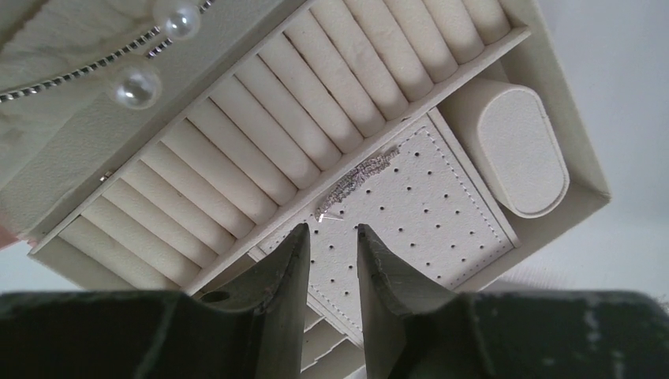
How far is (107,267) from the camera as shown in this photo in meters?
0.162

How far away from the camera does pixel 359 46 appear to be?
0.142 meters

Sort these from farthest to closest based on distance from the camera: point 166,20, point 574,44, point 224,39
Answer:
point 574,44 → point 224,39 → point 166,20

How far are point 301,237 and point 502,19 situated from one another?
126mm

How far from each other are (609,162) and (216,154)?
0.962 ft

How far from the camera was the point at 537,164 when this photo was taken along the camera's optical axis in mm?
158

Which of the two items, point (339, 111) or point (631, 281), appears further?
point (631, 281)

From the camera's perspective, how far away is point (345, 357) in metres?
0.203

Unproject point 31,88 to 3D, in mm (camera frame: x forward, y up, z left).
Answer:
(86, 26, 78)

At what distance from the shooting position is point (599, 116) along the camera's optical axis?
0.247 m

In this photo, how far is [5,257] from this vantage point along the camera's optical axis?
22.7 cm

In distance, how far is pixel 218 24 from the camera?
12.0 cm

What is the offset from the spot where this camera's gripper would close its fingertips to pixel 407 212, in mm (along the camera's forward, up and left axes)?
(22, 7, -37)

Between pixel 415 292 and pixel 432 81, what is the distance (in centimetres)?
11.1

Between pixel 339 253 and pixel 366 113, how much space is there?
71 mm

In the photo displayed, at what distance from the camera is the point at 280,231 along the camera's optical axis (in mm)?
165

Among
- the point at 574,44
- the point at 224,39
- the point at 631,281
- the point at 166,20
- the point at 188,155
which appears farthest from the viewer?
the point at 631,281

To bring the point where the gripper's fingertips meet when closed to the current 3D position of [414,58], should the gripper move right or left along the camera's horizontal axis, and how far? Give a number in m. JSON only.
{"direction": "right", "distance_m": 0.036}

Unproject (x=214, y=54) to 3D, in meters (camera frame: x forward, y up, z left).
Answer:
(0.124, 0.050, 0.045)

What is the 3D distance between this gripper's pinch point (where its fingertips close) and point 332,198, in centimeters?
1.9

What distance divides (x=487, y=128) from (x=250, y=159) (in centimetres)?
10.6

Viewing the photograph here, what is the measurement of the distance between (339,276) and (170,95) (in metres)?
0.116

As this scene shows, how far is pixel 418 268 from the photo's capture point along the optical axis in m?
0.185

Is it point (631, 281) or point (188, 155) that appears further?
point (631, 281)

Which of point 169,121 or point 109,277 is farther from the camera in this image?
point 109,277

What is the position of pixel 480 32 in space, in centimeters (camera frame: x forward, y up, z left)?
(14.8, 7.0, -6.3)

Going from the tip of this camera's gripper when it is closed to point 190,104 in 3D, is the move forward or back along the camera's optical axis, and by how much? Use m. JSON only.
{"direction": "back", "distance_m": 0.020}
